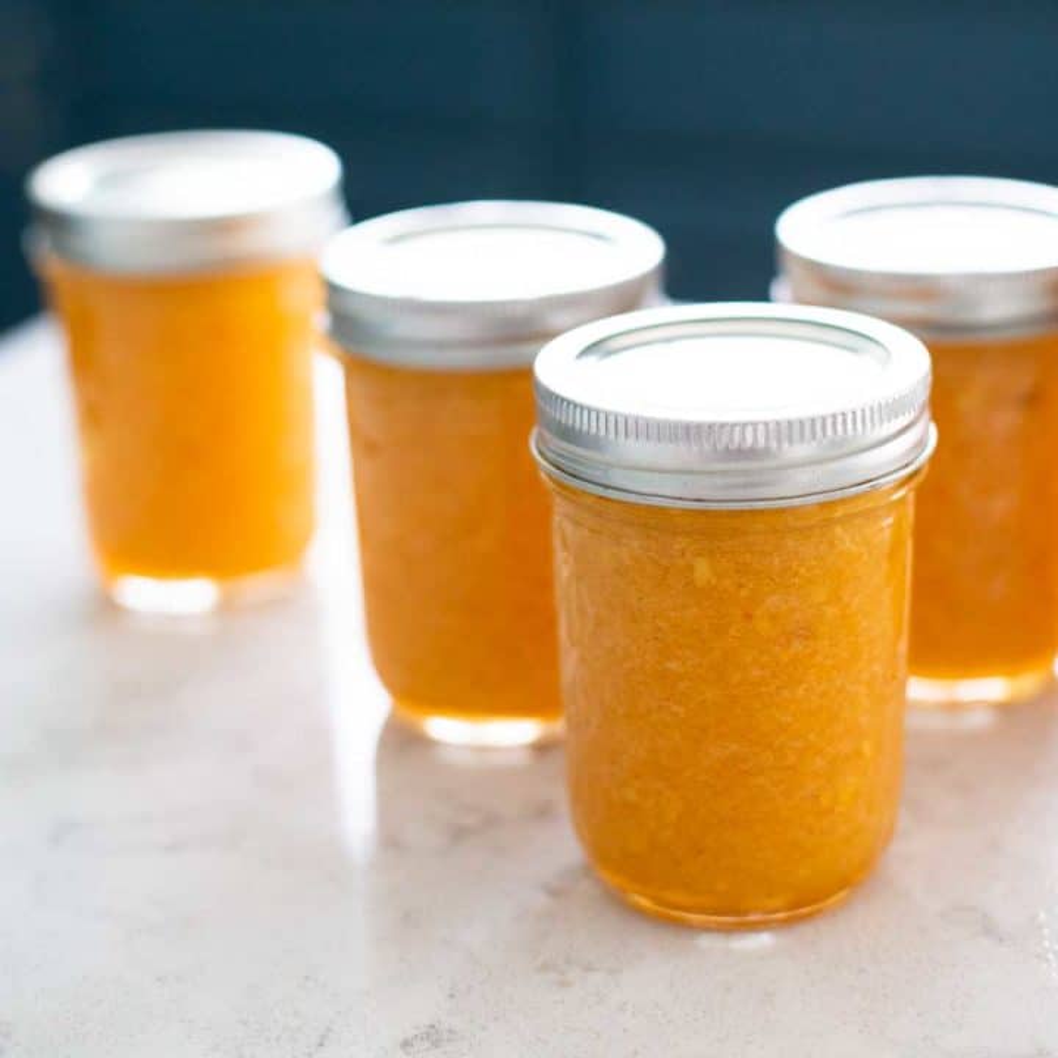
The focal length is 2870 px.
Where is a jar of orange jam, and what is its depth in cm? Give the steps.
Location: (733, 600)
Edges: (733, 304), (733, 926)
Span in pixels = 926 - 304 = 622 px
Physical span ~ 11.3 cm
Depth = focal length * physical span / span in pixels = 2870 * 11.3 / 622 = 52.1 cm
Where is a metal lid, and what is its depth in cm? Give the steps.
Location: (733, 406)
Edges: (537, 409), (927, 403)
Span in pixels = sqrt((927 - 537)**2 + (409 - 403)**2) = 390 px
Physical span ~ 7.1 cm
Depth = focal length * physical span / span in pixels = 2870 * 7.1 / 390 = 52.2 cm
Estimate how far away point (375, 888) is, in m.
0.555
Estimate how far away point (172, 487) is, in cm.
67.1
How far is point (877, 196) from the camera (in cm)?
63.4
